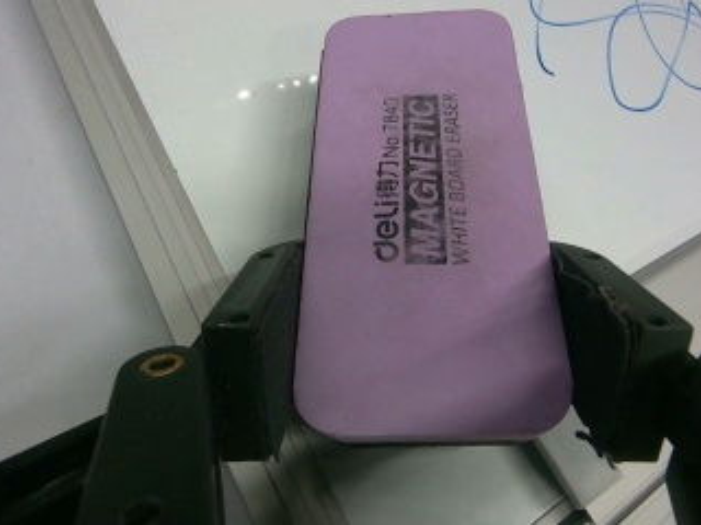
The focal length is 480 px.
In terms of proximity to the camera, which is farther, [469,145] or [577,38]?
[577,38]

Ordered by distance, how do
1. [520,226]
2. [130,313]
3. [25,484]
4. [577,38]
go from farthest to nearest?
[577,38]
[130,313]
[520,226]
[25,484]

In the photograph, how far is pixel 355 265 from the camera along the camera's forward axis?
0.089 m

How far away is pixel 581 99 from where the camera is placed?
0.183m

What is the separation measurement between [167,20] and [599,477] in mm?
187

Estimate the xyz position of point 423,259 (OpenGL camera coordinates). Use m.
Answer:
(0.014, 0.001, -0.088)

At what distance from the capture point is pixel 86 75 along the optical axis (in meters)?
0.145

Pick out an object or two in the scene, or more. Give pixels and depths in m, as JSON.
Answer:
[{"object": "scribble", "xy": [658, 75], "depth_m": 0.200}, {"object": "eraser", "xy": [430, 219], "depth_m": 0.090}]

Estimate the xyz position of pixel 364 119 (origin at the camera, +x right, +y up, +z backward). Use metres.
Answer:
(0.003, 0.031, -0.102)

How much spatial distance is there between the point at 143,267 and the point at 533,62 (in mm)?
164

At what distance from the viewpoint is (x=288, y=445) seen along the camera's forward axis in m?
0.110

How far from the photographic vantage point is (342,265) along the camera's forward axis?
0.292ft

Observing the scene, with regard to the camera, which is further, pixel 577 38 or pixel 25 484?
pixel 577 38

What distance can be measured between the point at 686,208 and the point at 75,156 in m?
0.204

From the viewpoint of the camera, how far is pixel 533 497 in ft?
0.375

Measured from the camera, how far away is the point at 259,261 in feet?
0.294

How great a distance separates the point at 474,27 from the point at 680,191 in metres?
0.115

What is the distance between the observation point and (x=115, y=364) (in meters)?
0.116
